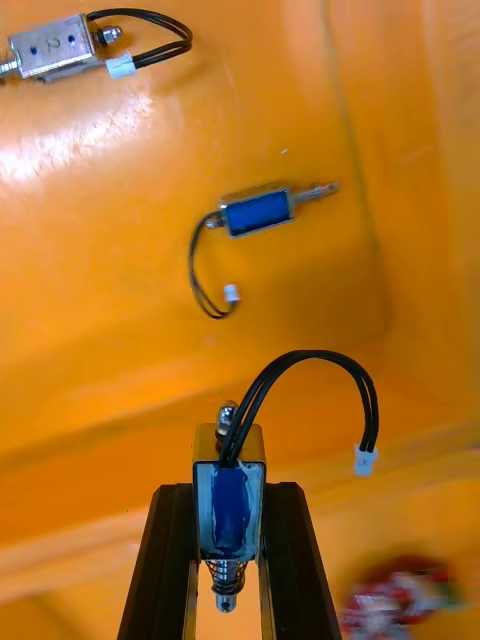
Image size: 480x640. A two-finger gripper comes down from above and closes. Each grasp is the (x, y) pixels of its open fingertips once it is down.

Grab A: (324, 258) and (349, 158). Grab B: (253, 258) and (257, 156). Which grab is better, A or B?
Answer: B

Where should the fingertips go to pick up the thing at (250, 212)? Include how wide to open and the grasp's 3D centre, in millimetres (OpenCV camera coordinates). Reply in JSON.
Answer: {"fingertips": [[250, 162], [259, 252]], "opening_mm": 40, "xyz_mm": [11, -45, 177]}

